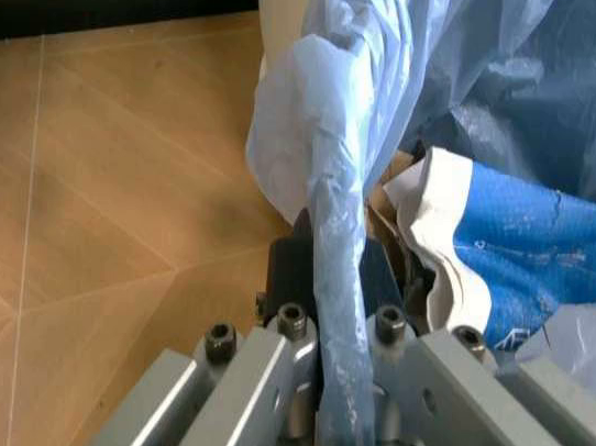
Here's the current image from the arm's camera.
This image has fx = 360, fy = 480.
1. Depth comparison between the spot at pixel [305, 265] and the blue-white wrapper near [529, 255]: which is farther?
blue-white wrapper near [529, 255]
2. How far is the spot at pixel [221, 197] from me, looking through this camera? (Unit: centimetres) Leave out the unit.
55.8
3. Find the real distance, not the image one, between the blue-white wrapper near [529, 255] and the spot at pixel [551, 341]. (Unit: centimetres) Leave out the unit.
3.3
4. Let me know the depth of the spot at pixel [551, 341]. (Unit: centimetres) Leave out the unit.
15.8
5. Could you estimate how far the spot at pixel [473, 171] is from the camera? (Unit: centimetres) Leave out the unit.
17.3
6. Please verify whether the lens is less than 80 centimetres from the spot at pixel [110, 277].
Yes.
